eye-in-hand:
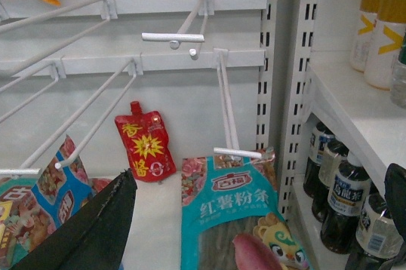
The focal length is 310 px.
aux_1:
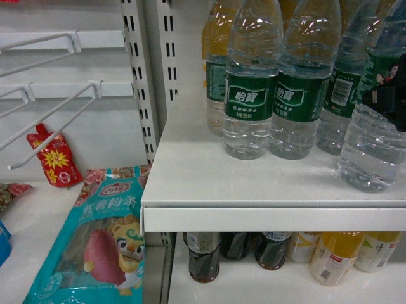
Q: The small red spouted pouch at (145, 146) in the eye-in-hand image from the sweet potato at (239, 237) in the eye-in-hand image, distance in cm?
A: 26.6 centimetres
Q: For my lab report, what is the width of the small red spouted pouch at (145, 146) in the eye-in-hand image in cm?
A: 9.0 centimetres
